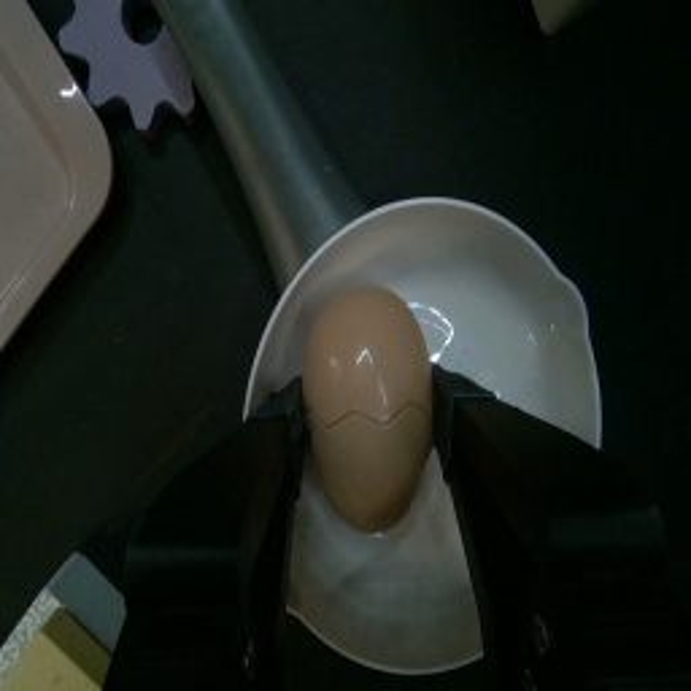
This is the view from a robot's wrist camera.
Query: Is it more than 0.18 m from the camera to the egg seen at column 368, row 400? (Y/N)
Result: N
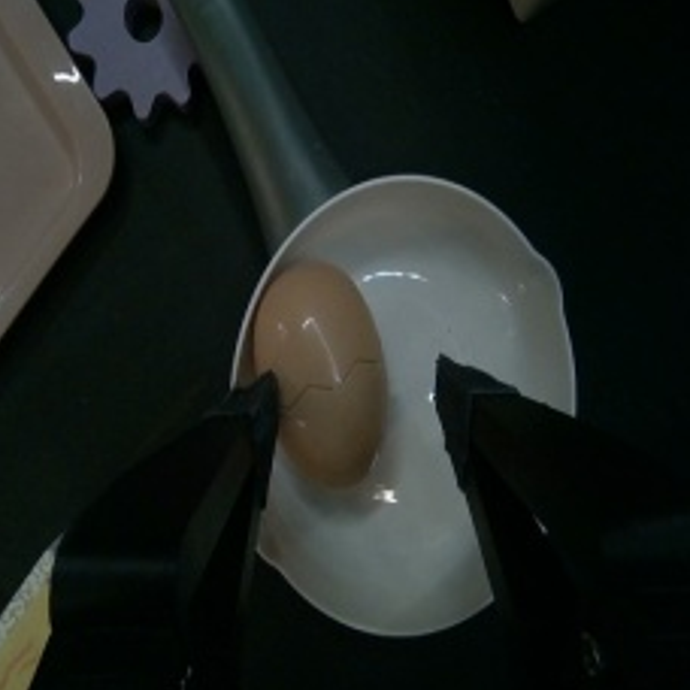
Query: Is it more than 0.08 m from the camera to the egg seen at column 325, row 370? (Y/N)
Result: Y
